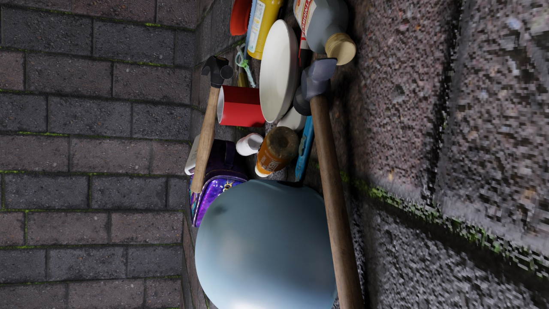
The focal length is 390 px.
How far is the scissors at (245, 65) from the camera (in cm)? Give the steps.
Edges: (242, 44), (253, 87)
Real size parallel to the image plane ~ 11.6 cm
Size in the image = sqrt((253 - 242)**2 + (87 - 44)**2) = 44 px
Distance = focal length * real size / size in the image = 390 * 11.6 / 44 = 102.8 cm
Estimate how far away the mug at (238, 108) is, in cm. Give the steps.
Edges: (217, 120), (265, 120)
Real size parallel to the image plane ~ 10.7 cm
Size in the image = 265 - 217 = 48 px
Distance = focal length * real size / size in the image = 390 * 10.7 / 48 = 86.9 cm
